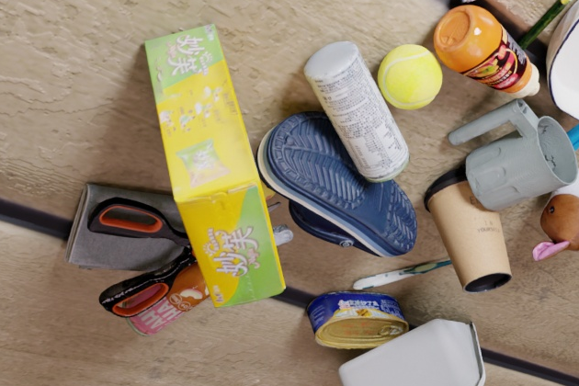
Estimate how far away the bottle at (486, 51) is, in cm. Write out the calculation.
Edges: (434, 28), (539, 76)
True size across the view ≈ 11.8 cm
Size in the image = √((539 − 434)² + (76 − 28)²) = 115 px
Focal length ≈ 840 px
Distance = focal length × true size ÷ size in the image = 840 × 11.8 ÷ 115 = 86.2 cm
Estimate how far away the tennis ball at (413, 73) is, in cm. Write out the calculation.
Edges: (376, 78), (442, 78)
True size across the view ≈ 6.7 cm
Size in the image = 442 − 376 = 66 px
Distance = focal length × true size ÷ size in the image = 840 × 6.7 ÷ 66 = 85.3 cm
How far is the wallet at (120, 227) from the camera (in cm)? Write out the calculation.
Edges: (67, 243), (189, 243)
True size across the view ≈ 13.4 cm
Size in the image = 189 − 67 = 122 px
Distance = focal length × true size ÷ size in the image = 840 × 13.4 ÷ 122 = 92.3 cm
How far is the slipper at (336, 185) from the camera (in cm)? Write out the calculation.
Edges: (269, 129), (401, 255)
True size across the view ≈ 20.1 cm
Size in the image = √((401 − 269)² + (255 − 129)²) = 182 px
Distance = focal length × true size ÷ size in the image = 840 × 20.1 ÷ 182 = 92.8 cm
